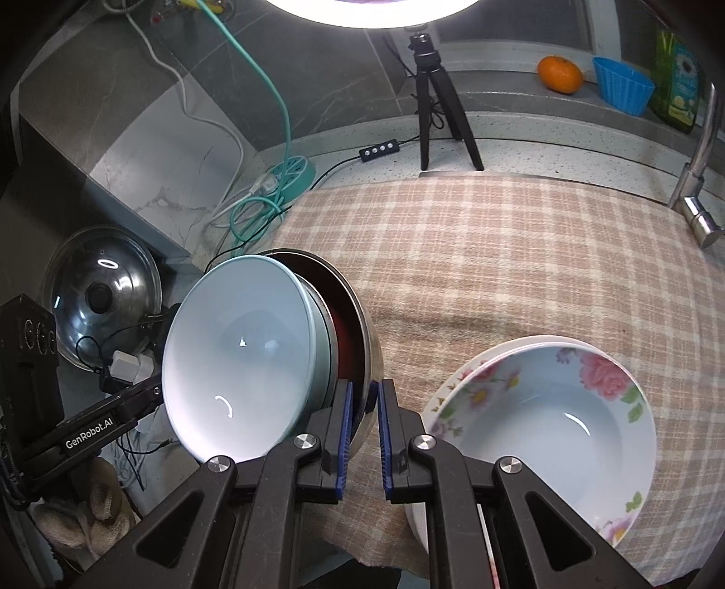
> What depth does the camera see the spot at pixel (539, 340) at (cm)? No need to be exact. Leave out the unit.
18
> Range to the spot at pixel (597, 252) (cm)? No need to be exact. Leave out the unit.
20
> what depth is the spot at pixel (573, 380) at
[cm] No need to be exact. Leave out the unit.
15
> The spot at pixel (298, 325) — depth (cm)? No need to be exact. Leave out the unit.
13
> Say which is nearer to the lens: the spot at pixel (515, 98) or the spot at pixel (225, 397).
spot at pixel (225, 397)
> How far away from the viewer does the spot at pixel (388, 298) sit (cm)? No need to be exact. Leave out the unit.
27
